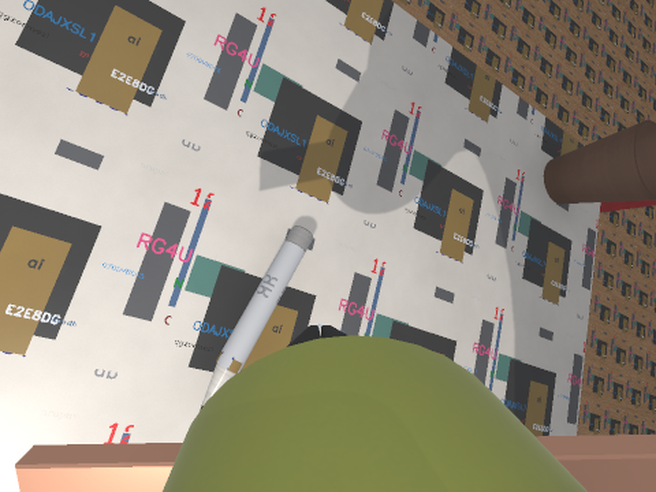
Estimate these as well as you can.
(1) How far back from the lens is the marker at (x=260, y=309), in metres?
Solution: The marker at (x=260, y=309) appears at a camera distance of 0.223 metres.
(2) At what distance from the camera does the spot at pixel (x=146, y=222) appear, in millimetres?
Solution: Looking through the camera, the spot at pixel (x=146, y=222) is about 206 millimetres away.
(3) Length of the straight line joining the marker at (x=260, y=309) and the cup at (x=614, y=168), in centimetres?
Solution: The distance separating the marker at (x=260, y=309) and the cup at (x=614, y=168) is roughly 36.5 centimetres.
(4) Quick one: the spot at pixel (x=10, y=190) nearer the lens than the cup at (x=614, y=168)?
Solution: Yes.
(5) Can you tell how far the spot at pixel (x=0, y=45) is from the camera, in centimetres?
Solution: The spot at pixel (x=0, y=45) appears at a camera distance of 17.4 centimetres.
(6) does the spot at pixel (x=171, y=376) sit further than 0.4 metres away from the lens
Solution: No.
